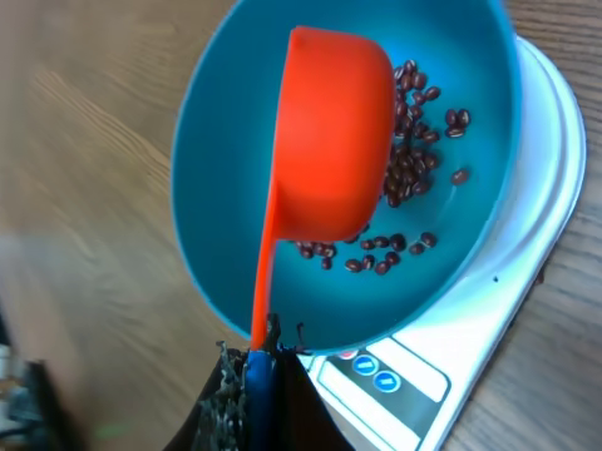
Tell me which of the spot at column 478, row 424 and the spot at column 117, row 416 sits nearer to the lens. The spot at column 478, row 424.
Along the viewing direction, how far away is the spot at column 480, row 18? Around 13.8 cm.
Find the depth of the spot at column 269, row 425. Around 6.7 cm.
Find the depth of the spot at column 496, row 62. Around 14.8 cm.
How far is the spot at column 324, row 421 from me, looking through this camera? Around 6.2 cm.
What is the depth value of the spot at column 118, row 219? Around 45.2 cm.
